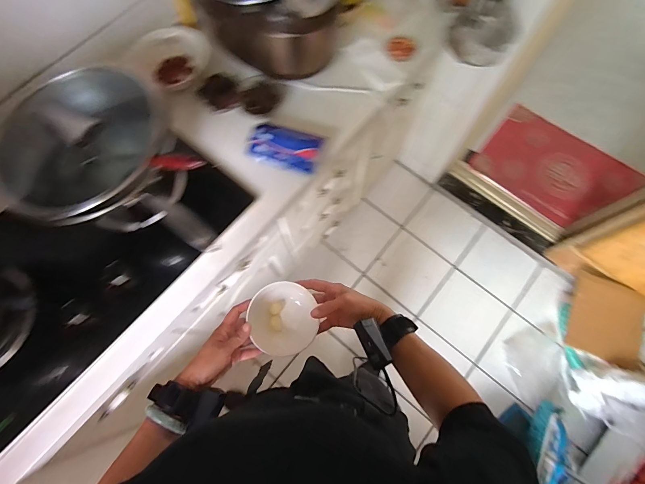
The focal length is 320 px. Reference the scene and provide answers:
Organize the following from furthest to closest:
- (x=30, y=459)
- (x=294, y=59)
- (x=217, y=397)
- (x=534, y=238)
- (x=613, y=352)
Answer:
1. (x=534, y=238)
2. (x=613, y=352)
3. (x=294, y=59)
4. (x=30, y=459)
5. (x=217, y=397)

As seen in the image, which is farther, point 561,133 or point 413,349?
point 561,133

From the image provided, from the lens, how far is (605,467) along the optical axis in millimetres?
1069

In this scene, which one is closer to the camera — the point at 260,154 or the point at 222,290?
the point at 260,154

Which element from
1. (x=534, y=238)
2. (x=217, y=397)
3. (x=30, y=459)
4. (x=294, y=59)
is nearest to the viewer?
(x=217, y=397)

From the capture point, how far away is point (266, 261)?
3.399ft

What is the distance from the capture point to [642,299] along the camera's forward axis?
1.213 metres

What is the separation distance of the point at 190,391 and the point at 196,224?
0.442m

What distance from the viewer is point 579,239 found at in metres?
1.294

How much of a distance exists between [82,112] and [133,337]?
47.1 centimetres

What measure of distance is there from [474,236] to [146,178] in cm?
140.5

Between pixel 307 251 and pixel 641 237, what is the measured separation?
3.798 feet

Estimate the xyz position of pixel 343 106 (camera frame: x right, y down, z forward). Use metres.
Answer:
(0.060, -0.387, 0.922)

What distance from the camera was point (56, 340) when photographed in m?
0.745

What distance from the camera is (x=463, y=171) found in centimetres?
151.9

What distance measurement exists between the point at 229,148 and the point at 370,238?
36.13 inches

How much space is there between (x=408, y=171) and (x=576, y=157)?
0.803m

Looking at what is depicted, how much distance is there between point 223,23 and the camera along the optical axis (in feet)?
2.388

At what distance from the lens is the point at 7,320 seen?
658 millimetres

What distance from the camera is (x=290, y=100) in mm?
867

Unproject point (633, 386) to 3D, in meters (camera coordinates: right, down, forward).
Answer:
(1.029, 0.477, 1.062)

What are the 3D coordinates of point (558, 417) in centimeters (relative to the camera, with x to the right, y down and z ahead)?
(83.4, 62.3, 113.6)

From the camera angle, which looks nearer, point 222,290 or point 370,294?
point 222,290
